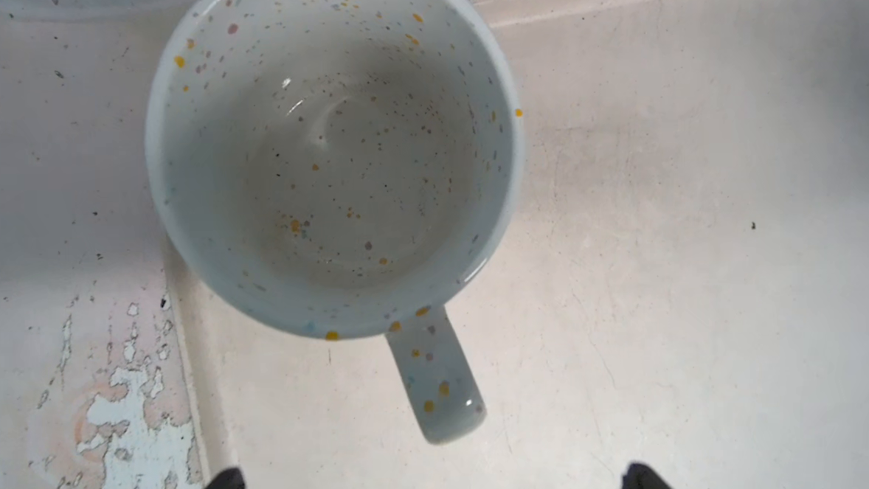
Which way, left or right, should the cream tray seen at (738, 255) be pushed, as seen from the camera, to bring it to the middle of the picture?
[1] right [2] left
2

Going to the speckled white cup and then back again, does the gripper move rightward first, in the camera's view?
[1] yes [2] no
2

